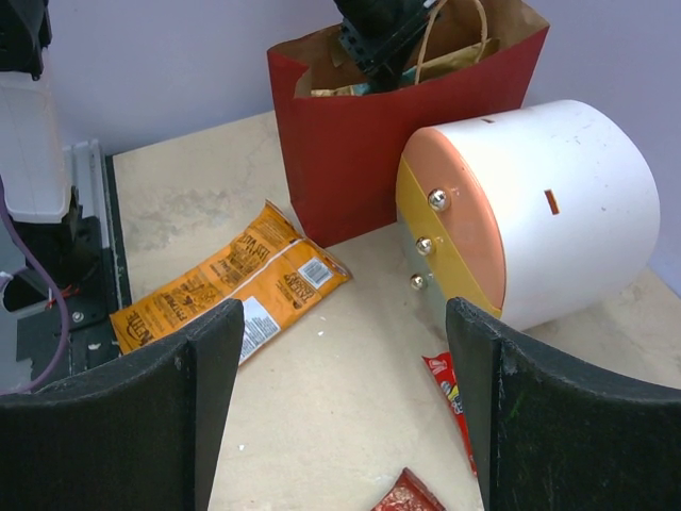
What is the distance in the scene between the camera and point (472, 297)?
0.41 m

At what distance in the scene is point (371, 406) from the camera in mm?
500

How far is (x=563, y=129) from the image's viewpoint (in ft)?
1.29

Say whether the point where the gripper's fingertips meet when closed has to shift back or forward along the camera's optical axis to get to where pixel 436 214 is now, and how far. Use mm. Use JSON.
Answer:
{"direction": "forward", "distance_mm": 284}

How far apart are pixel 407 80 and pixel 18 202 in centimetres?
47.2

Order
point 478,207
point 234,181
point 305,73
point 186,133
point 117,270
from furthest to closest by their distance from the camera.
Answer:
point 186,133 > point 234,181 > point 117,270 > point 305,73 > point 478,207

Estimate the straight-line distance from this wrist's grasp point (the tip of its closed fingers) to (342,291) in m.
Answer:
0.44

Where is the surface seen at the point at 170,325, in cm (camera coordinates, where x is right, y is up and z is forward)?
(-22.6, -8.2, 53.2)

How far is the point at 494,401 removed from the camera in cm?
10.2

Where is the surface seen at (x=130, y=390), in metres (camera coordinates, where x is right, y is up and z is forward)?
(-0.038, -0.023, 0.073)

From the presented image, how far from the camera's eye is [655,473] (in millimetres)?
53

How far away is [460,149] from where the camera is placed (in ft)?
1.23

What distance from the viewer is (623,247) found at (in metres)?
0.38

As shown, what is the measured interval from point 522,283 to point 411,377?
0.21 meters

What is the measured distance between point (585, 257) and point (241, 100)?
686 mm

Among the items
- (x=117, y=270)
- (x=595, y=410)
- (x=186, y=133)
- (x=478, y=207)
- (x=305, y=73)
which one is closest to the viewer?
(x=595, y=410)

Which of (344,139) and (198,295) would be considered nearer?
(344,139)

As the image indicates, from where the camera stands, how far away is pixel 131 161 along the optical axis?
2.477 ft

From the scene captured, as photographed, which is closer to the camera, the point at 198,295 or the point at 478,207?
the point at 478,207

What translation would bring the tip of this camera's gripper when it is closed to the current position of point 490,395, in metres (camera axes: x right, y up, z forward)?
(0.037, -0.018, -0.044)

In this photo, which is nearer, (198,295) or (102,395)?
(102,395)

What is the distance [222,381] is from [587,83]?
69.9 cm

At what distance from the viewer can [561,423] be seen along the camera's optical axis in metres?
0.07

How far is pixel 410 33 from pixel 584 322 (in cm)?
42.3

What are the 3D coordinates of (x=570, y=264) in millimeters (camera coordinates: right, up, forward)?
(198, -3, 368)

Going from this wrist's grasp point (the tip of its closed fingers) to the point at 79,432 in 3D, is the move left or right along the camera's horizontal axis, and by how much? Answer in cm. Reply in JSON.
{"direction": "left", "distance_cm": 3.7}

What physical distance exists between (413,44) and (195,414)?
452 mm
